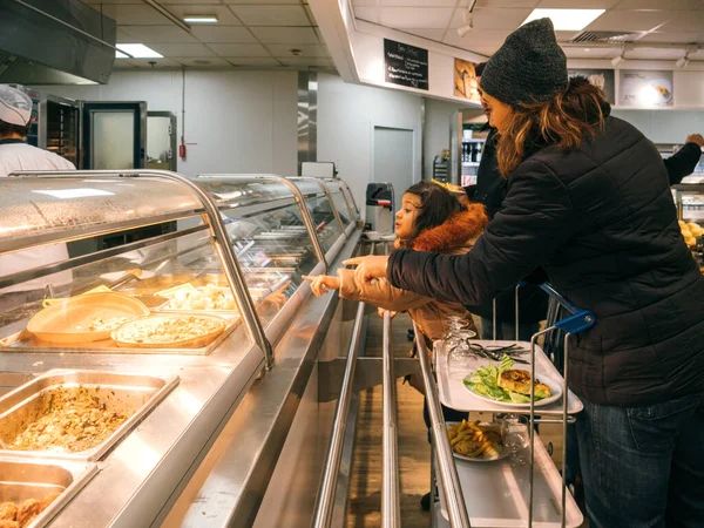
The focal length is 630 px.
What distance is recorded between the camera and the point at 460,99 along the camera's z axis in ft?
27.3

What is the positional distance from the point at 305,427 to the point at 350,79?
19.6ft

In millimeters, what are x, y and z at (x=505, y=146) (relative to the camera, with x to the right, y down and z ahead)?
(388, -299, 1609)

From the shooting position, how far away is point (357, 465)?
11.3ft

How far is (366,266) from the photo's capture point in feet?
6.58

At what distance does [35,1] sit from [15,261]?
2420 millimetres

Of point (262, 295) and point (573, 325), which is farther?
point (262, 295)

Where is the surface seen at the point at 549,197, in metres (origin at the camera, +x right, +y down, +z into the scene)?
(0.46, -0.15, 1.47)

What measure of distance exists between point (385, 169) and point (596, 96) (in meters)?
9.07

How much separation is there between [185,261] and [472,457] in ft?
5.16

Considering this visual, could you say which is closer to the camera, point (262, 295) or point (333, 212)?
point (262, 295)

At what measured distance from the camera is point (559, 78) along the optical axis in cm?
155

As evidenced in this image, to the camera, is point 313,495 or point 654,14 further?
point 654,14

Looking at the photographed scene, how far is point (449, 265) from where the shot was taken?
5.53ft

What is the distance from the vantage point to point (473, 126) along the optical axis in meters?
8.95

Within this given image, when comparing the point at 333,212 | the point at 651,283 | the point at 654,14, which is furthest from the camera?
the point at 654,14

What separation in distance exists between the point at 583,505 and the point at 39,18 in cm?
484

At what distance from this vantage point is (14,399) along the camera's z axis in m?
1.52

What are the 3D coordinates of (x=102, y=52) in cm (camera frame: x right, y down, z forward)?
(-234, -199, 596)

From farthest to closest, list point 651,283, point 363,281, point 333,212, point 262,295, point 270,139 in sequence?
point 270,139
point 333,212
point 262,295
point 363,281
point 651,283

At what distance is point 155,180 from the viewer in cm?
193

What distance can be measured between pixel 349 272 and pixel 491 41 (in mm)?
6560

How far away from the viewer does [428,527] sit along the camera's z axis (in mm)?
2836
